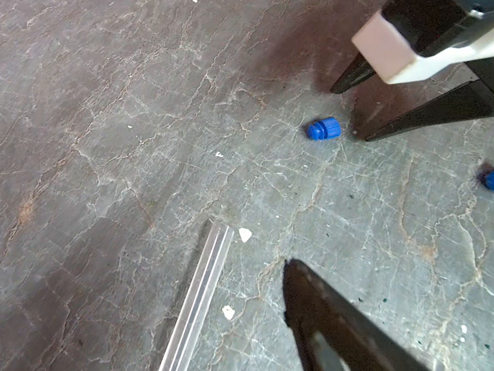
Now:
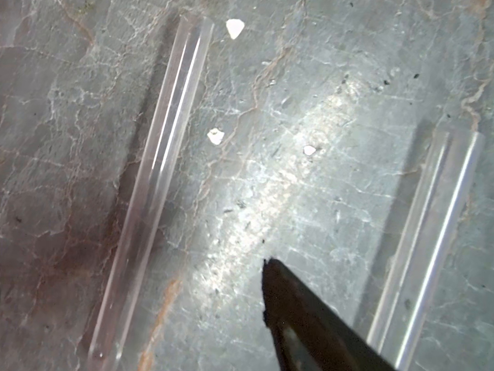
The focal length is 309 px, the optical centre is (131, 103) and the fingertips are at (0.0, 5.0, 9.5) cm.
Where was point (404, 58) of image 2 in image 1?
[373, 283]
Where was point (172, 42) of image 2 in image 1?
[203, 236]
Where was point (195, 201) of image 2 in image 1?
[209, 364]
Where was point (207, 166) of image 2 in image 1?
[220, 336]
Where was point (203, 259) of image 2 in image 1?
out of view
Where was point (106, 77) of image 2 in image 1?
[157, 249]
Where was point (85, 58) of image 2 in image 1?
[146, 234]
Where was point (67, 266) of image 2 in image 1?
out of view
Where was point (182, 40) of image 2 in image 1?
[210, 236]
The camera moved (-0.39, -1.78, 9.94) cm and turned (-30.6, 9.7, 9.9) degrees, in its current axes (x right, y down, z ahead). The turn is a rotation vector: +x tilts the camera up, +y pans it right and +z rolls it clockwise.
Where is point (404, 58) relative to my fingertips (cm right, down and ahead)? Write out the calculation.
Same point in image 1: (373, 283)
Lens distortion: small
Without the rotation = (373, 283) rotated by (30.6, -9.7, -9.9) degrees = (287, 63)
Disparity in x = 287 − 404 = -117 px
Pixels from centre = 287 − 131 = 156 px
Depth = (focal length × move right − pixels from centre × move ahead) / disparity = (309 × (-0.39) − 156 × 9.94) / (-117) = (-120.51 − 1550.64) / (-117) = -1671.15 / (-117) = 14.3 cm
Right of the camera = (x − centre x) × depth / focal length = (404 − 131) × 14.3 / 309 = 12.6 cm
Down from the camera = (y − centre y) × depth / focal length = (58 − 103) × 14.3 / 309 = -2.1 cm
Offset = (right, down, depth) − fingertips = (12.6, -2.1, 14.3) − (0.0, 5.0, 9.5) = (12.6, -7.1, 4.8) cm
Would closing now pinch that exact spot? no
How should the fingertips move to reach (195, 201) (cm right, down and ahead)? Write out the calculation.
Same point in image 1: (209, 364)
Lens distortion: small, but non-square pixels can throw off triangulation
Depth ≈ 14.2 cm
Right of the camera ≈ 2.9 cm
Down from the camera ≈ 4.2 cm
Offset = (right, down, depth) − fingertips = (2.9, 4.2, 14.2) − (0.0, 5.0, 9.5) = (2.9, -0.8, 4.7) cm
Would closing now pinch that exact spot? no
